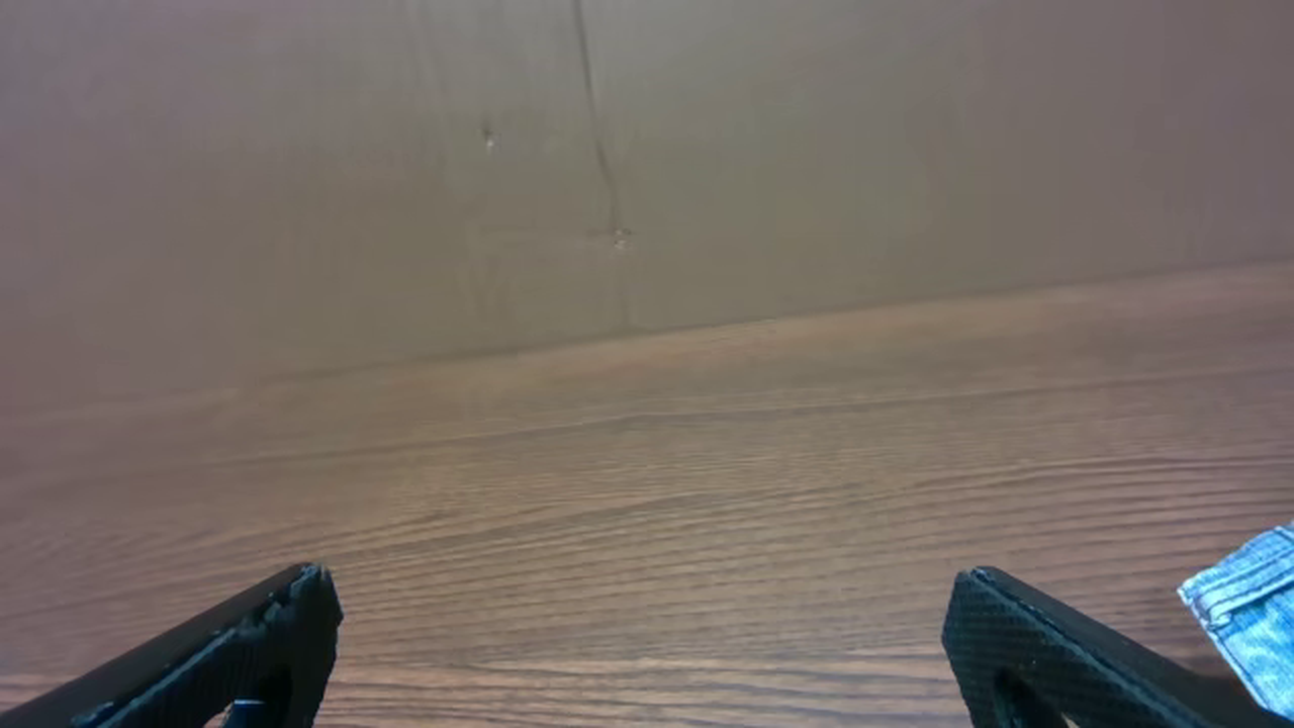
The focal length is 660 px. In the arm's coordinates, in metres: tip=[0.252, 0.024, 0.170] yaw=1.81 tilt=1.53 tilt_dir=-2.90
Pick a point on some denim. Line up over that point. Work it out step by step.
Denim: pixel (1238, 595)
Where the gripper would land: below the image
Offset right in the image ≈ 0.174 m
Offset up in the image ≈ 0.086 m
Image right, in the arm's axes = (cos(yaw), sin(yaw)) = (cos(1.81), sin(1.81)) = (-0.237, 0.972)
Image up, in the arm's axes = (-sin(yaw), cos(yaw)) = (-0.972, -0.237)
Move = offset right × image right + offset up × image up = 0.174 × (-0.237, 0.972) + 0.086 × (-0.972, -0.237) = (-0.125, 0.149) m
New position = tip + move = (0.252, 0.024) + (-0.125, 0.149) = (0.127, 0.173) m
Distance to move = √((-0.125)² + 0.149²) = 0.194 m
Lined up before the move (within 0.02 m)? 0.194 ≥ 0.02, so no
